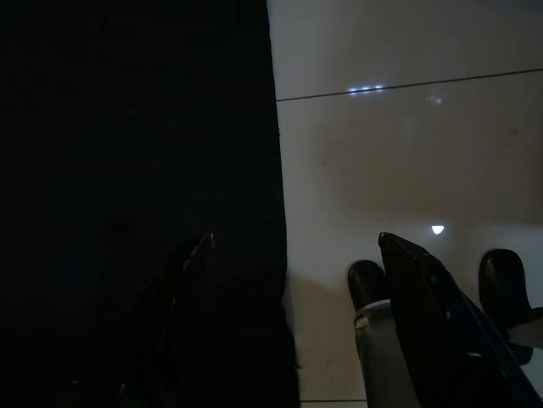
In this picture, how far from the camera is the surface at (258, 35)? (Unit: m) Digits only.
0.602
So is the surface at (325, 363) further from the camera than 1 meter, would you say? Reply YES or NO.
NO
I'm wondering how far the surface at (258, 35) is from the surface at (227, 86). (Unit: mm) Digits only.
109
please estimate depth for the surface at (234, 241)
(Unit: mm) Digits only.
595
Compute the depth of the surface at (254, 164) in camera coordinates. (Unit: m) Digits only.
0.594
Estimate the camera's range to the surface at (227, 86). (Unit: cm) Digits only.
59.1
